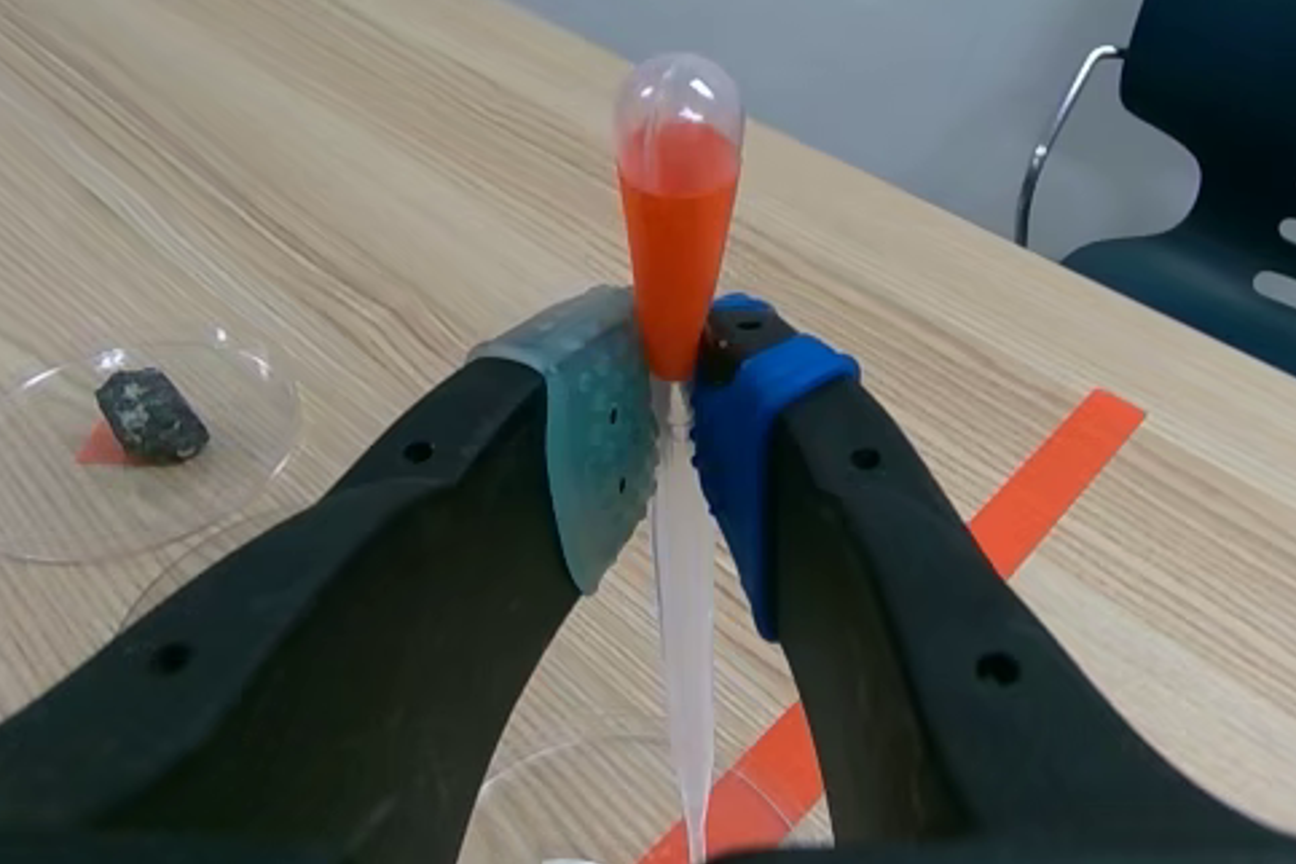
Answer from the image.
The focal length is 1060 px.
If you sort the dark mineral and the dropper by negative x ascending, which is at index 0, the dropper or the dark mineral?
The dropper.
With the gripper at the image centre, which of its sides is less likely to bump the dark mineral, right or left?
Right.
If someone said the dropper is farther from the camera than the dark mineral, would they be right or wrong?
Wrong.
